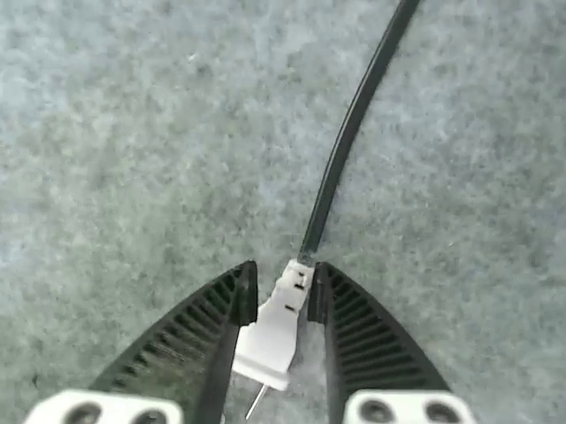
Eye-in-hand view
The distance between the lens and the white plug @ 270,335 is 5.0 inches.
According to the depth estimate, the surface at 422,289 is 5.1 inches from the camera.
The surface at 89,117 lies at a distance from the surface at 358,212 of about 3.9 inches.
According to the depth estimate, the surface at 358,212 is 5.2 inches from the camera.
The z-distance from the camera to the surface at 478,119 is 5.0 inches.
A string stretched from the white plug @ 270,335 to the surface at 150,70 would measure 3.9 inches.
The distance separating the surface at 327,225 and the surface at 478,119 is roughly 2.3 inches.
